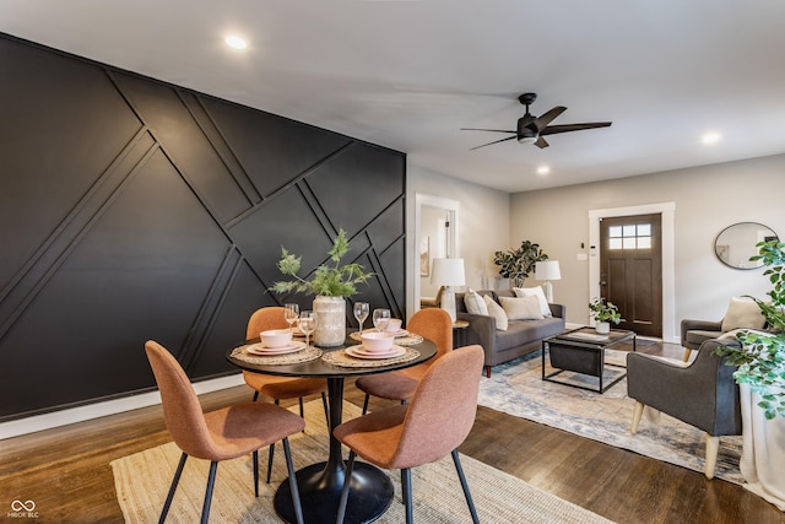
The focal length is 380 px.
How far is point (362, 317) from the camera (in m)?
2.05
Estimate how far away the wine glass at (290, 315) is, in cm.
201.4
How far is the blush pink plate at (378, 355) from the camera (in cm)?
168.8
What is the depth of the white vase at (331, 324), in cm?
190.2
